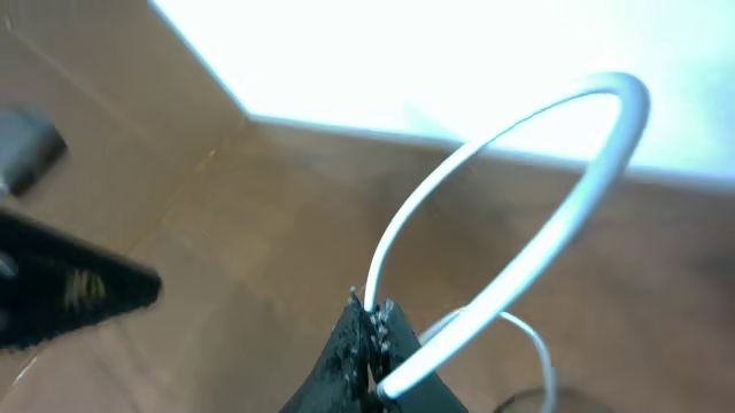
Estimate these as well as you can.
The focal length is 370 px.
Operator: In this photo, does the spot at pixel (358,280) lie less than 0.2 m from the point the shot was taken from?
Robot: Nope.
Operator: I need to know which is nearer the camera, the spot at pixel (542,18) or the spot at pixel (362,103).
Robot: The spot at pixel (542,18).
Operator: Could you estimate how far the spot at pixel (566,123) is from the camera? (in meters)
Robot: Roughly 0.436 m.
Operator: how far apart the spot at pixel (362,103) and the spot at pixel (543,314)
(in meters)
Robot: Roughly 0.433 m.
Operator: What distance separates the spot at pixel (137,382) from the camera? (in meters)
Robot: Roughly 0.586 m.
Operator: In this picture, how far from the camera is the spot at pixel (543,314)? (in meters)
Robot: Roughly 0.387 m.
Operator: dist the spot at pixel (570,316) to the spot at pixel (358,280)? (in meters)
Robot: Roughly 0.257 m.
